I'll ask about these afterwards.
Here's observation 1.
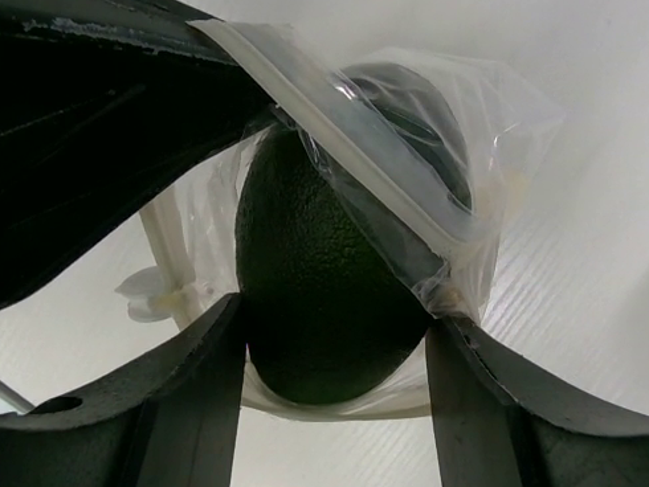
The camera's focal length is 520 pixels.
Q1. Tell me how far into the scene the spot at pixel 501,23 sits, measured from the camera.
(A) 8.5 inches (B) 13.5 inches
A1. A

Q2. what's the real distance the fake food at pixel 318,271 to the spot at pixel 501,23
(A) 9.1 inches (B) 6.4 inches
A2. B

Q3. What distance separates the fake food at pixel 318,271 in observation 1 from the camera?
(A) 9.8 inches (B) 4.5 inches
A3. B

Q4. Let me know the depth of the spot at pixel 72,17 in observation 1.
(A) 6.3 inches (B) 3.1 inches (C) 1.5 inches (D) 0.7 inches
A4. B

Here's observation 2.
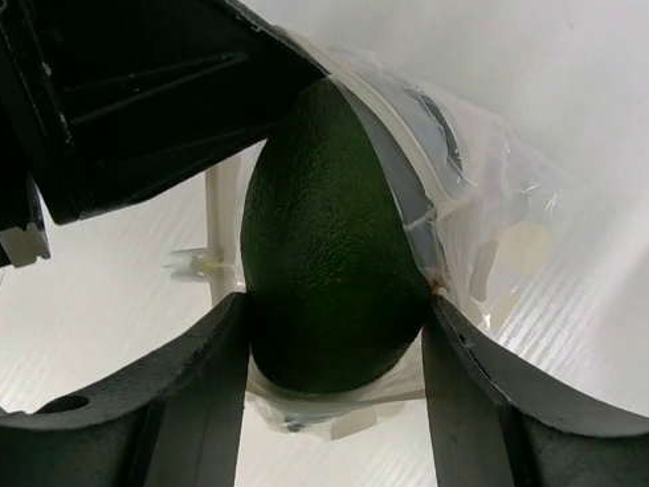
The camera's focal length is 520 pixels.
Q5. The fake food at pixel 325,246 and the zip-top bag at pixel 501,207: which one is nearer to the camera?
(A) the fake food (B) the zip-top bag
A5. A

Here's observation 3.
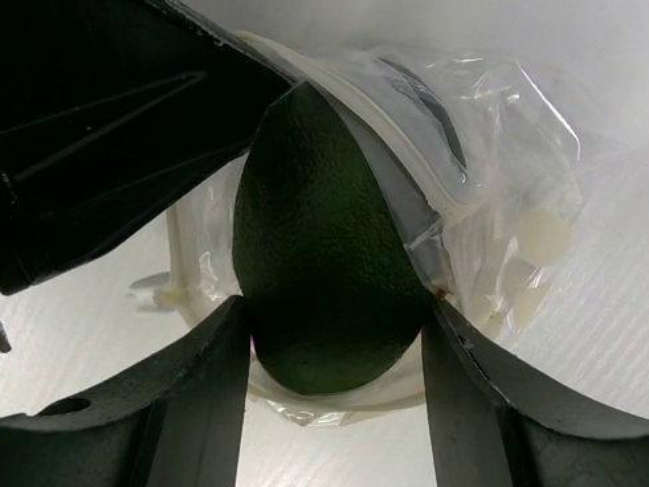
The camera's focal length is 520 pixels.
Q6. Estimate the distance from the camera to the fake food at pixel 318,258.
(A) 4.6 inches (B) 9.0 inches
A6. A

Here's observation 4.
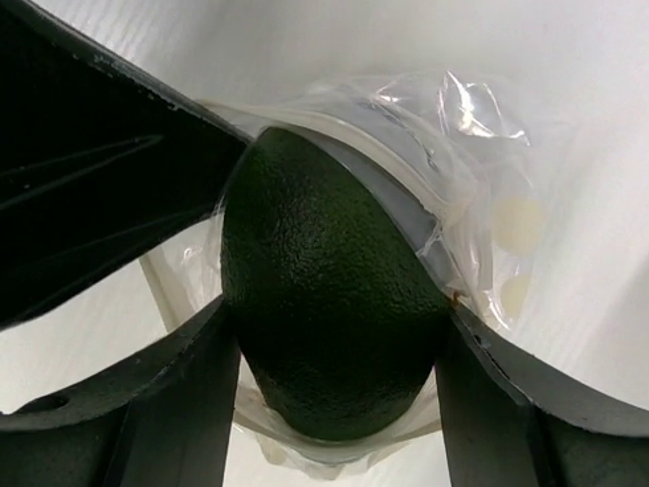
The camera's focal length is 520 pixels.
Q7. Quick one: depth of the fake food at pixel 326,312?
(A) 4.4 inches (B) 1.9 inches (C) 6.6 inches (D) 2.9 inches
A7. A

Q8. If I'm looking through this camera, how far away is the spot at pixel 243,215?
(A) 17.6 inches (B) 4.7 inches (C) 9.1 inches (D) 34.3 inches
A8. B

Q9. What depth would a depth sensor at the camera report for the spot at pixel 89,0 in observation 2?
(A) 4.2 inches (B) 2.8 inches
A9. A

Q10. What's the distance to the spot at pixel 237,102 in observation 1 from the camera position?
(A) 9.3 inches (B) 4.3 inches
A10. B

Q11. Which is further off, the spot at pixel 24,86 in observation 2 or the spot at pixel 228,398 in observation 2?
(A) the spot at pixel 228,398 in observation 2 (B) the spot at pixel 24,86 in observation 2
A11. B

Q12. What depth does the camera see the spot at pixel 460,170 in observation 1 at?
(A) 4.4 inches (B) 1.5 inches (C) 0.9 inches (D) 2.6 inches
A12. A

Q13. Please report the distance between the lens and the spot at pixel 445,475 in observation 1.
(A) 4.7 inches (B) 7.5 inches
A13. A

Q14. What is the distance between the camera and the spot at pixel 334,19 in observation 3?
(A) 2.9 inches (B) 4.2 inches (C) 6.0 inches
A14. C

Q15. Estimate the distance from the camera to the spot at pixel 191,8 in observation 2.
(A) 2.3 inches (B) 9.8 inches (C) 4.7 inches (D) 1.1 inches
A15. C

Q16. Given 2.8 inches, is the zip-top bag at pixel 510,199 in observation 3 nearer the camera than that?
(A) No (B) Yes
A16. A

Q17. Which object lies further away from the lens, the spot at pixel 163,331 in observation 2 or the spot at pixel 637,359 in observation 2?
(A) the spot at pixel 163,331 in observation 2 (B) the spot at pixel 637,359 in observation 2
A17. A

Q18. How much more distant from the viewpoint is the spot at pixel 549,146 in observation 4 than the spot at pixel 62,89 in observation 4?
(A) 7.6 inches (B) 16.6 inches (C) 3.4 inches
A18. C

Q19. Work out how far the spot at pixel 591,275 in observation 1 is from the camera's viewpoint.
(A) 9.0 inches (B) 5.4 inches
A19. A

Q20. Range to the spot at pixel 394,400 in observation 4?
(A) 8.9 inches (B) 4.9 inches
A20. B

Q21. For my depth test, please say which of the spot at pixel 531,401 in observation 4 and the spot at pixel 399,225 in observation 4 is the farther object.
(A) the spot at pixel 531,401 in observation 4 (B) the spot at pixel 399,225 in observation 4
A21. B

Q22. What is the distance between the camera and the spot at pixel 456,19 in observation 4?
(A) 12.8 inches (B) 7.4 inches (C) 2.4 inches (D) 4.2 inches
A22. B

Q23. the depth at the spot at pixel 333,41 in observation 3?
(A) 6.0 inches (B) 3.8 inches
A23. A

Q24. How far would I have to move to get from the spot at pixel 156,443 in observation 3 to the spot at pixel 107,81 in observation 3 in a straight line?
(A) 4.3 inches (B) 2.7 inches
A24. B

